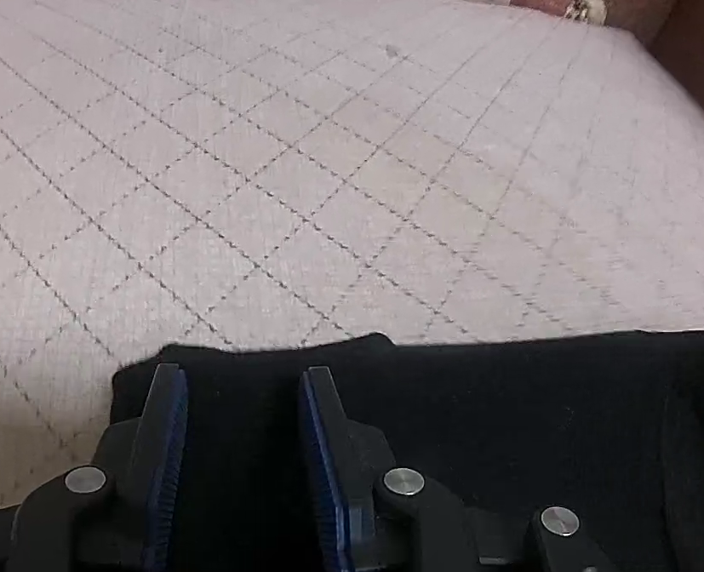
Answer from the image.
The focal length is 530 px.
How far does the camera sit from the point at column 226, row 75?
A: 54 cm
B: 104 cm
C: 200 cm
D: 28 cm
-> D: 28 cm
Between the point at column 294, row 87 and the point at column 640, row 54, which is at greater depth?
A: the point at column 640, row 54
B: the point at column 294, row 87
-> A: the point at column 640, row 54
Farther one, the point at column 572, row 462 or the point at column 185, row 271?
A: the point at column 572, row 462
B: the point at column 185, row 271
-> B: the point at column 185, row 271
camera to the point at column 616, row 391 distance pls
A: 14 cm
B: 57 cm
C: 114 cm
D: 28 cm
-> A: 14 cm
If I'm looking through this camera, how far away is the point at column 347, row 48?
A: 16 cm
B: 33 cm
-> B: 33 cm
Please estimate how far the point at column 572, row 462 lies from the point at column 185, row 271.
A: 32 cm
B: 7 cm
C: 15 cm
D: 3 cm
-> C: 15 cm
